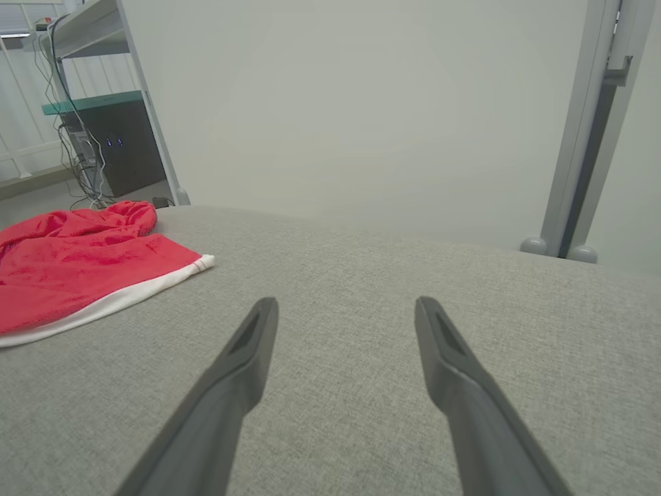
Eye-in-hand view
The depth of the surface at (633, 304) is 20.6 cm.
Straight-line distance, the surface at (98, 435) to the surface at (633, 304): 31.0 cm.
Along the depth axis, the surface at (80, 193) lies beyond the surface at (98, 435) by 202.9 cm.
